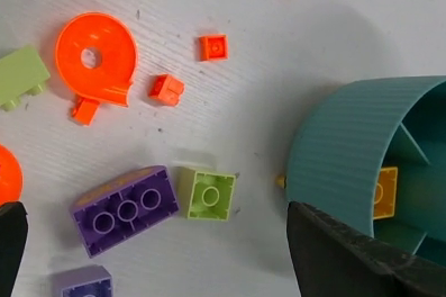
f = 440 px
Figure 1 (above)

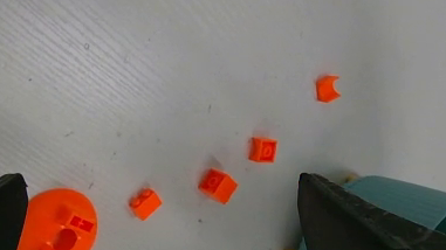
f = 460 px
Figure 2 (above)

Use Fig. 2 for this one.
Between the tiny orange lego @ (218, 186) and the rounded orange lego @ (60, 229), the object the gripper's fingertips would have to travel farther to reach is the tiny orange lego.
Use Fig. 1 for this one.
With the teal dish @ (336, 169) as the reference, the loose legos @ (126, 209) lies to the left in the picture.
